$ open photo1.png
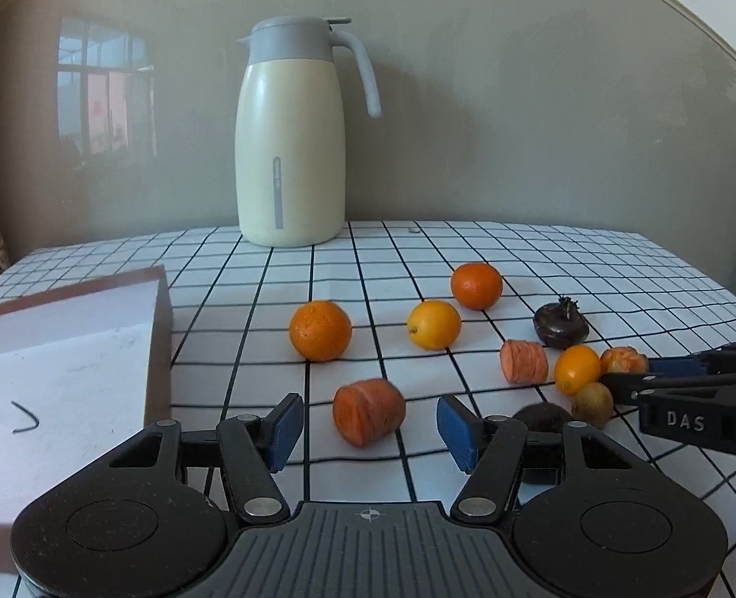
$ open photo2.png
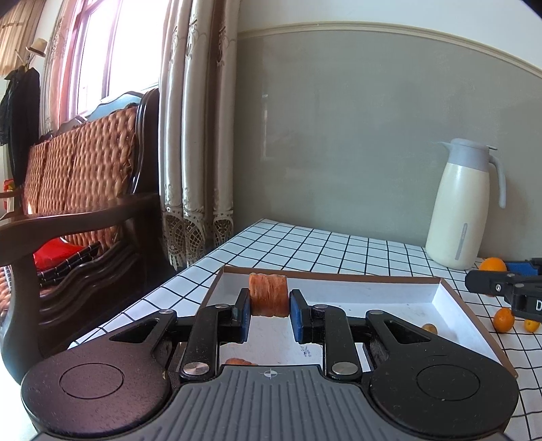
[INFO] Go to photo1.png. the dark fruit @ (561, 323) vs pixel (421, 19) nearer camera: the dark fruit @ (561, 323)
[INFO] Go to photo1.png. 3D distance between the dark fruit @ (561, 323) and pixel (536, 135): 41.0 cm
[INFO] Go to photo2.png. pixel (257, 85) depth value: 62.2 cm
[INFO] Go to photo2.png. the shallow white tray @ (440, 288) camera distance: 31.9 cm
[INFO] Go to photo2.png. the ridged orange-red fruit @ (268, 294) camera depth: 14.0 cm
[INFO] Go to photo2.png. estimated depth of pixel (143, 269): 71.0 cm
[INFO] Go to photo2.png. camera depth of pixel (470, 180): 38.7 cm
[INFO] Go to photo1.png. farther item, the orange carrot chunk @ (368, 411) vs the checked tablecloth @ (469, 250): the checked tablecloth
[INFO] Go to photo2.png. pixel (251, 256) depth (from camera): 48.4 cm
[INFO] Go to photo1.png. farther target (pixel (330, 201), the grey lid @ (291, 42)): pixel (330, 201)
